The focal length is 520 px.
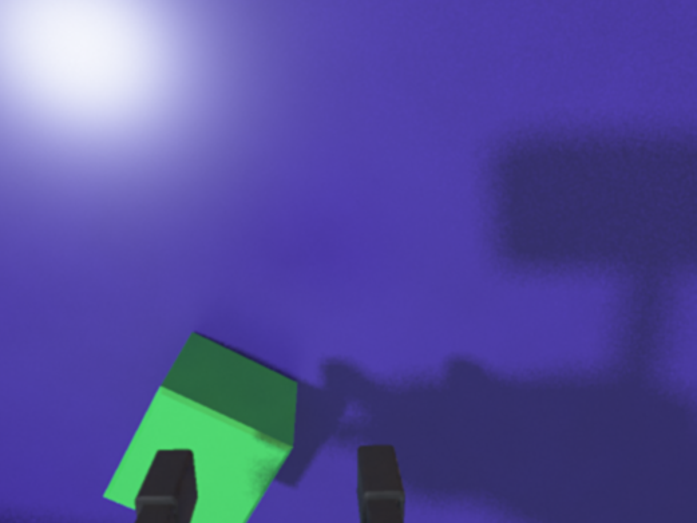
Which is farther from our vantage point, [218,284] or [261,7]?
[218,284]

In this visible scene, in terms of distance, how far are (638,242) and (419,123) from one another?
0.303ft

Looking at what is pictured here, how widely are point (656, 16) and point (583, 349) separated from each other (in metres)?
0.12

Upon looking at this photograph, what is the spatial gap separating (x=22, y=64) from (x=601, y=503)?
10.91 inches

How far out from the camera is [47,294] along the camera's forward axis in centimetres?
18.6

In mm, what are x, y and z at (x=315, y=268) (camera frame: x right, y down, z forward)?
(-12, 3, 190)

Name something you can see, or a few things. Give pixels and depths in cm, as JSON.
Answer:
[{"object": "cube", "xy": [221, 432], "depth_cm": 15.5}]

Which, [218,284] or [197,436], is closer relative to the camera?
[197,436]

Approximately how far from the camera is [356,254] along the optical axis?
19.0 centimetres

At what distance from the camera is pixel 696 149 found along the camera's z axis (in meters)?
0.19

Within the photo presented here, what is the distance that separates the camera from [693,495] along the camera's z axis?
226 millimetres

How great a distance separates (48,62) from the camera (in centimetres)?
16.7

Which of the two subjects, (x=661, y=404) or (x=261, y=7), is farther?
(x=661, y=404)

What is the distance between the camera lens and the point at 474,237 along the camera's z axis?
0.625 ft

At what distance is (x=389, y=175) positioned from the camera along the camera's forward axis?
183mm

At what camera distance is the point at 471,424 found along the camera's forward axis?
0.692 ft

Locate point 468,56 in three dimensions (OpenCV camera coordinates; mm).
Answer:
(39, -67, 175)
